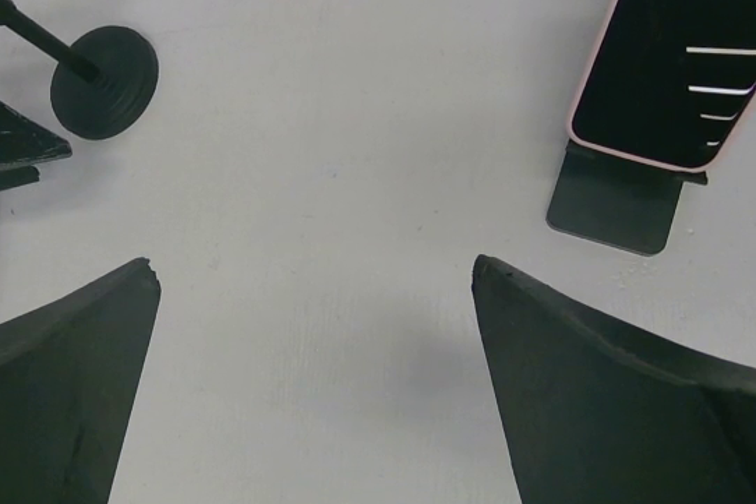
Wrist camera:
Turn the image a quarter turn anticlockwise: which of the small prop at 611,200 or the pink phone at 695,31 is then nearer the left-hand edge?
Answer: The pink phone.
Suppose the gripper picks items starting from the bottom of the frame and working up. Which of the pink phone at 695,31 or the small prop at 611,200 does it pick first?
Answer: The small prop.
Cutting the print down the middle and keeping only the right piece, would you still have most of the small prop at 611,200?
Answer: Yes.
